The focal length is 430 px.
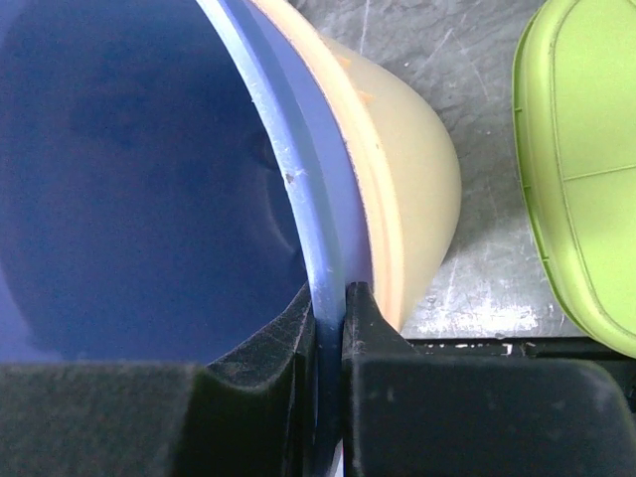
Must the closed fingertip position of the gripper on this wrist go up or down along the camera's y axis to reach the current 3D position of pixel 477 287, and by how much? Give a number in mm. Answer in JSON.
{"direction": "down", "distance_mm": 25}

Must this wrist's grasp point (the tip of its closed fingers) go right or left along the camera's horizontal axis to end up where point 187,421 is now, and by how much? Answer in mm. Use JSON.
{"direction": "left", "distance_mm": 16}

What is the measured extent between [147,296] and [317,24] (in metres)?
0.305

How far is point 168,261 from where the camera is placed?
27.4 centimetres

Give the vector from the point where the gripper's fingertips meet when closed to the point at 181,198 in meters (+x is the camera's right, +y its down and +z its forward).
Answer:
(-0.092, -0.043, 0.129)

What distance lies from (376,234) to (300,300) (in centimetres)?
3.4

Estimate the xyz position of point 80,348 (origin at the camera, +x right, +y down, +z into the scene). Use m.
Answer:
(-0.133, 0.062, 0.253)

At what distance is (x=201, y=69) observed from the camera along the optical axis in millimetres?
229

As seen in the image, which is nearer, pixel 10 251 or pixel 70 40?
pixel 70 40

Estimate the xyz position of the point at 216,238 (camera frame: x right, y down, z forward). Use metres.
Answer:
(-0.066, 0.000, 0.288)

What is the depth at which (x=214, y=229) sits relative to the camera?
0.288m

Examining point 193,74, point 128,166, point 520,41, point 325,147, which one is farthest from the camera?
point 520,41

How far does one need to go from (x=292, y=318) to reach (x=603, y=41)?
9.36 inches

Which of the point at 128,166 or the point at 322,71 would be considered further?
the point at 128,166

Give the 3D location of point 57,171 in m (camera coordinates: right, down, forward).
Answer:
(-0.140, -0.036, 0.244)

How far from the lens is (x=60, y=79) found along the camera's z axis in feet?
0.705

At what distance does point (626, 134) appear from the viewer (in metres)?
0.222

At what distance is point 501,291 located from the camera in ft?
1.166

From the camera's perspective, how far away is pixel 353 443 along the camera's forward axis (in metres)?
0.031

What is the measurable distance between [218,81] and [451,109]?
20.6 centimetres

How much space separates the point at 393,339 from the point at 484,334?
1.035 ft

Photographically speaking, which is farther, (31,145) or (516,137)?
(516,137)

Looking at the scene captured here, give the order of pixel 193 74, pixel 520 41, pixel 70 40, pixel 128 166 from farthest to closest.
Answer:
pixel 520 41 → pixel 128 166 → pixel 193 74 → pixel 70 40

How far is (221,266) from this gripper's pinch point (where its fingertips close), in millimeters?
153

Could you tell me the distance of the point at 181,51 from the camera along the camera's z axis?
215mm

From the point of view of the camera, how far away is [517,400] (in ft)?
0.101

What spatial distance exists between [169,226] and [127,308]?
54 millimetres
